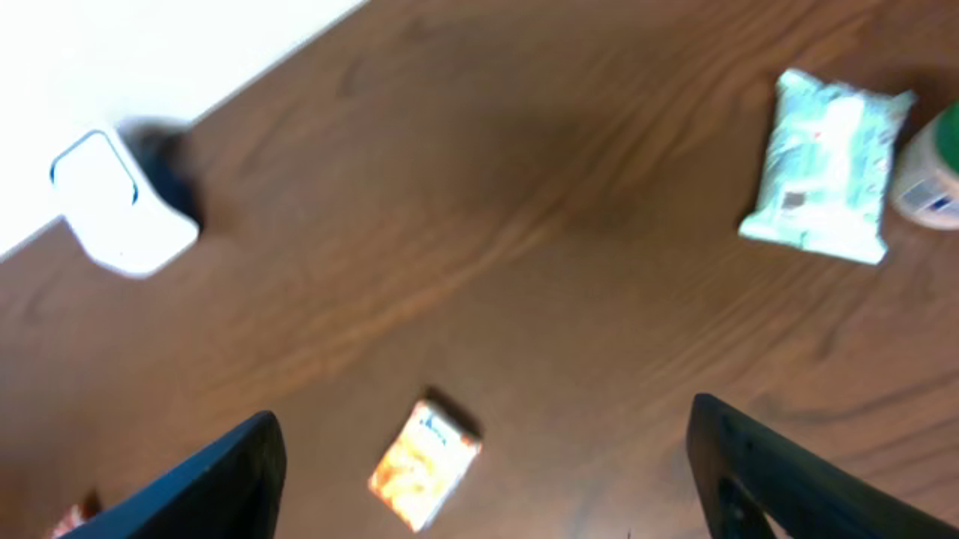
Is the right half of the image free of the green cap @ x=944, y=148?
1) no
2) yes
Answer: 1
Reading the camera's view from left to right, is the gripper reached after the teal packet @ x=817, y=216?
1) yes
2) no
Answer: 2
